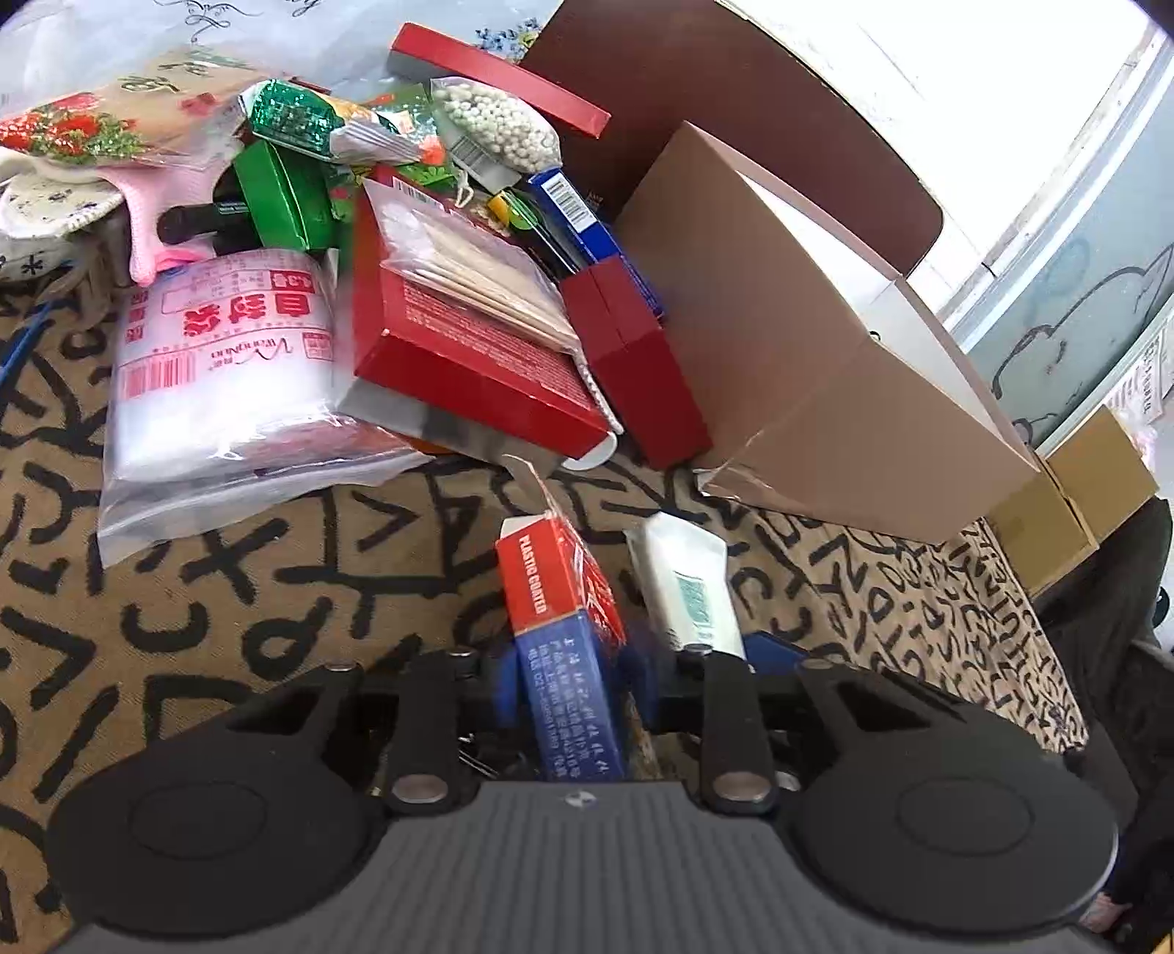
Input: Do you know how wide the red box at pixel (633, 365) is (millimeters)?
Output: 32 millimeters
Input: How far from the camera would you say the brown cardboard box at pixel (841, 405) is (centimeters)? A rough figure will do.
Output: 22 centimeters
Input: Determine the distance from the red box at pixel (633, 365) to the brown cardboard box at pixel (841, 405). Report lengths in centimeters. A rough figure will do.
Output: 10 centimeters
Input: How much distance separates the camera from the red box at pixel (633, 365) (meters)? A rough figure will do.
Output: 0.21 meters
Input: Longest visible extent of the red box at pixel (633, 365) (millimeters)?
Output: 103 millimeters
